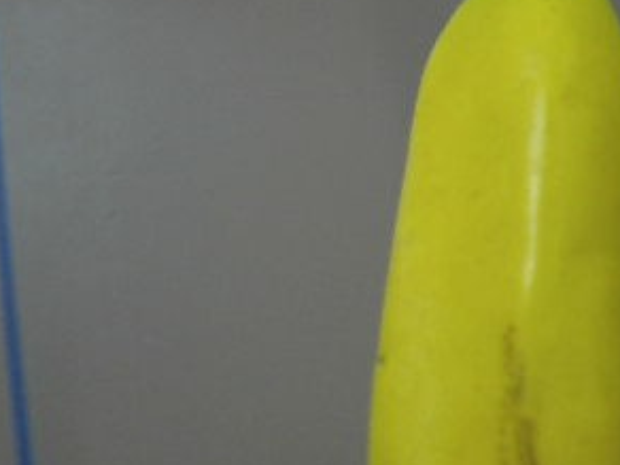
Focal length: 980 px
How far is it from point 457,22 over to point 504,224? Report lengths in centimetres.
4.3
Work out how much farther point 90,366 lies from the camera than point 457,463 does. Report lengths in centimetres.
34.3
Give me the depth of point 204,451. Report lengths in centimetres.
43.7
